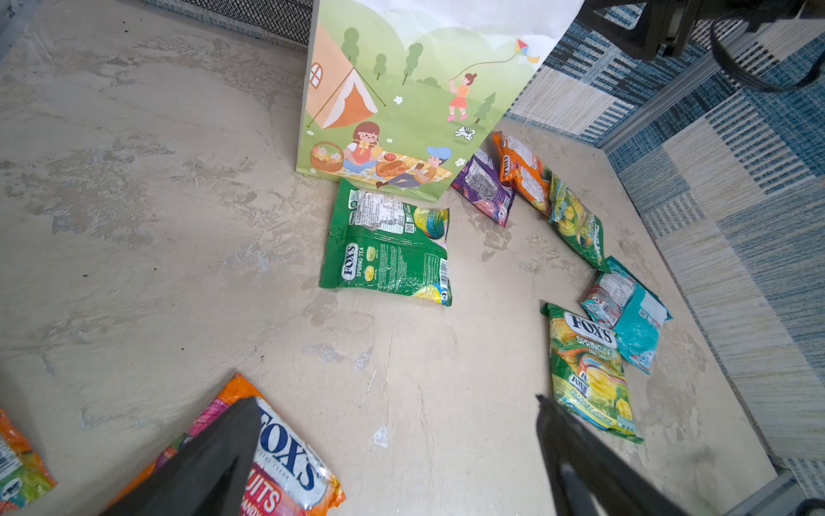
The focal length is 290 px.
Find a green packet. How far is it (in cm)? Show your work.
Position in the image: (388, 237)
Edges: (329, 232), (445, 249)
Apparent span = √((445 - 329)² + (249 - 232)²) = 117 px
Physical span ≈ 15.1 cm
Distance from the camera = focal length × physical span / apparent span = 290 × 15.1 / 117 = 37.4 cm
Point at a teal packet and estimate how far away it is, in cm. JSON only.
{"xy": [620, 303], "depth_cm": 48.9}
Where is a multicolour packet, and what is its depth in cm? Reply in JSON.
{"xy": [585, 360], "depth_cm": 39.3}
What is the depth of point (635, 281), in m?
0.53
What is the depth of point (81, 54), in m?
0.33
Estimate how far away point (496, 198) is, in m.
0.48
